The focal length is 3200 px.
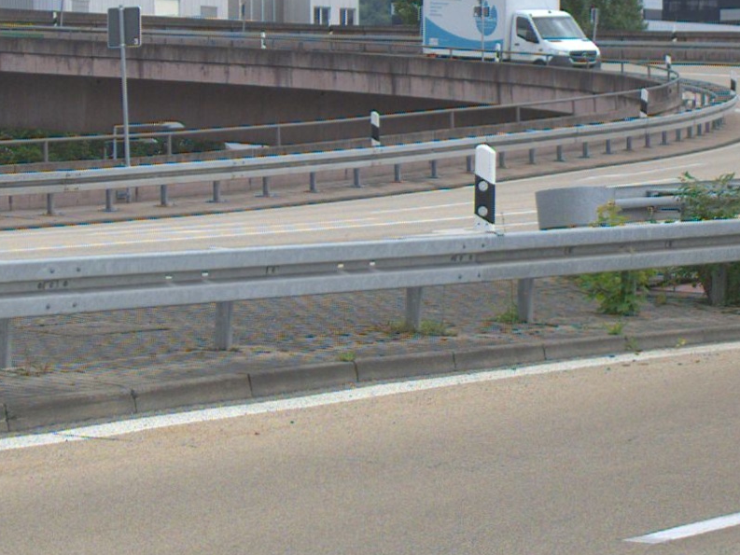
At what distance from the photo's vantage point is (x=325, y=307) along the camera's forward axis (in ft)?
71.5

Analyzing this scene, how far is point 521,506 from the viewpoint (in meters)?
13.1

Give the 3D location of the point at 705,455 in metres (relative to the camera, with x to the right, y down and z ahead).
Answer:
(1.55, 0.82, 15.01)

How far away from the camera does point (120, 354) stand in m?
18.2

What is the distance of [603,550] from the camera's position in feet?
39.1

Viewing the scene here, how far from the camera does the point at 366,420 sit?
1641 cm

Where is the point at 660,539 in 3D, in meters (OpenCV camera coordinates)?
(1.09, 0.98, 12.18)

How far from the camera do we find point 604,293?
2425 cm

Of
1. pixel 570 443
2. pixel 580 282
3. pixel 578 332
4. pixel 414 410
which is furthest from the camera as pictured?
pixel 580 282

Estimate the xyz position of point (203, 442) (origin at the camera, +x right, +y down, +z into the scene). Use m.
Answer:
(-0.79, 0.78, 15.30)

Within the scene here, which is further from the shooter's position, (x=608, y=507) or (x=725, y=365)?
(x=725, y=365)

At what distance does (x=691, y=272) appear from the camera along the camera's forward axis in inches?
987

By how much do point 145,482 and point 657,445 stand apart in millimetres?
2925

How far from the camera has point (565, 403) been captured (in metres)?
17.2

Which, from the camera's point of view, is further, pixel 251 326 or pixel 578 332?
pixel 578 332

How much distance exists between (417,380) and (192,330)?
1980 millimetres

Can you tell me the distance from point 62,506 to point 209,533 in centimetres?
98

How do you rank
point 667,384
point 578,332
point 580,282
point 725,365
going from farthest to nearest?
point 580,282 > point 578,332 > point 725,365 > point 667,384

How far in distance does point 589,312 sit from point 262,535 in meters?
10.5

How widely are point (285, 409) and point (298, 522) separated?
4.32 meters

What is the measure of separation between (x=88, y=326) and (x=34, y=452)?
17.1ft

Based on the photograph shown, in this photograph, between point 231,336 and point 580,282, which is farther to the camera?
point 580,282

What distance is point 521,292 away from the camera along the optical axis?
2373 centimetres
